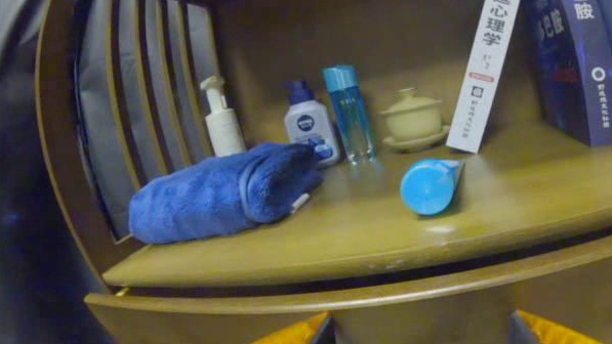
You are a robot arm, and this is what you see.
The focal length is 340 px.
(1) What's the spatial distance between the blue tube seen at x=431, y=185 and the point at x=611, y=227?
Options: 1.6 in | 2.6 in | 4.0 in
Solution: 4.0 in
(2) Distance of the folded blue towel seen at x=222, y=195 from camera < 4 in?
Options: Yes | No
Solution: No
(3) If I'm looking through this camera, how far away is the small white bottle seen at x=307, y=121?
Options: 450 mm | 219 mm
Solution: 450 mm
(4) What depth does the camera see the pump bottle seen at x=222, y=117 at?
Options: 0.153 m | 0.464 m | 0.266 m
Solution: 0.464 m
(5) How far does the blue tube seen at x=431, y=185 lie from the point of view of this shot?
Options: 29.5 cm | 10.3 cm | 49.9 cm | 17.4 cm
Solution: 17.4 cm
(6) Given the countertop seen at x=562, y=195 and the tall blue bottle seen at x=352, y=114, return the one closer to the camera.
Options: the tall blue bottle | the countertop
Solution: the countertop
